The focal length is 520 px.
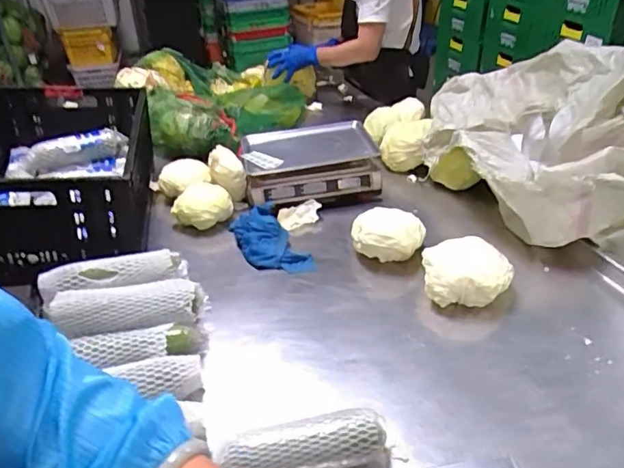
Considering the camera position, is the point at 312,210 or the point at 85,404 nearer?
the point at 85,404

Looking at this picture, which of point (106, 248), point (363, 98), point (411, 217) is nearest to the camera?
point (106, 248)

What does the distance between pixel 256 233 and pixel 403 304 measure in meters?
0.345

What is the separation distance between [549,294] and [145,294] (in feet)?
2.478

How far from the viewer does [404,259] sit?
106.1 cm

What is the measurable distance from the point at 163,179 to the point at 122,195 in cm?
34.4

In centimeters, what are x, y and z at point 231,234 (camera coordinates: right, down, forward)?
(-18.4, 0.0, 118.7)

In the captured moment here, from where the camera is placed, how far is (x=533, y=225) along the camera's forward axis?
1048 millimetres

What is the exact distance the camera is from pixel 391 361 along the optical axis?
86.7 cm

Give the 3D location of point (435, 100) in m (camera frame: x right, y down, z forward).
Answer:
(0.348, -0.375, 1.468)

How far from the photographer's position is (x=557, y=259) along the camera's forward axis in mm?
1124

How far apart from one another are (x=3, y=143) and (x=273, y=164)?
70.8 cm

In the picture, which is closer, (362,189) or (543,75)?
(362,189)

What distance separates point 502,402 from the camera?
792 mm

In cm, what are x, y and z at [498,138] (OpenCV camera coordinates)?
(42.0, -21.5, 117.4)

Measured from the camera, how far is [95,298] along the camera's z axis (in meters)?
0.857

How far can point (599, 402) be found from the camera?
2.547ft

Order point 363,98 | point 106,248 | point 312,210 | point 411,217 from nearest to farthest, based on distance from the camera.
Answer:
point 106,248
point 411,217
point 312,210
point 363,98

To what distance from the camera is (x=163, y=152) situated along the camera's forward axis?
1514 mm

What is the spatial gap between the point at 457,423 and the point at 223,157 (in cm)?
79.8

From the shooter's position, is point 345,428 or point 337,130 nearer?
point 345,428

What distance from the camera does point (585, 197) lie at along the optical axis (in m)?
0.999

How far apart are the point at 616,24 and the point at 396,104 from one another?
0.933 metres
